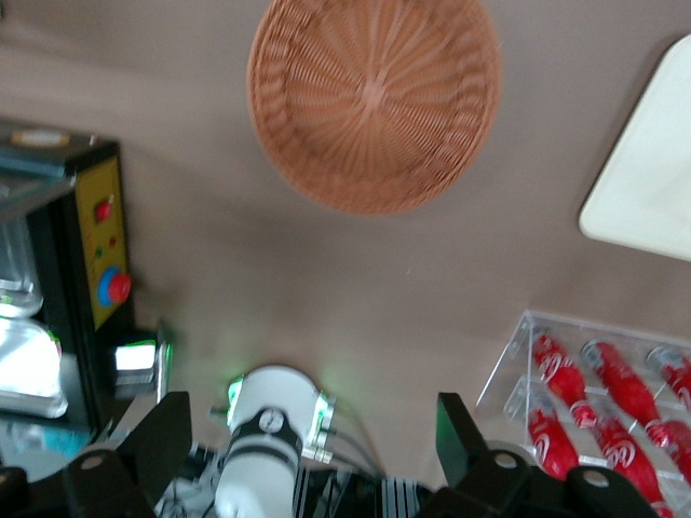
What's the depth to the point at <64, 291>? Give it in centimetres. 55 centimetres
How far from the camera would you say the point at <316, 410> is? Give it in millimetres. 788 millimetres
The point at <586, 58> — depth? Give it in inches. 20 inches
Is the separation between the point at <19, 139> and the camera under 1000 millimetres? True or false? True
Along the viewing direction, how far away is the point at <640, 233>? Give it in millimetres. 608 millimetres
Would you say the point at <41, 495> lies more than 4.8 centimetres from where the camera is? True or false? True
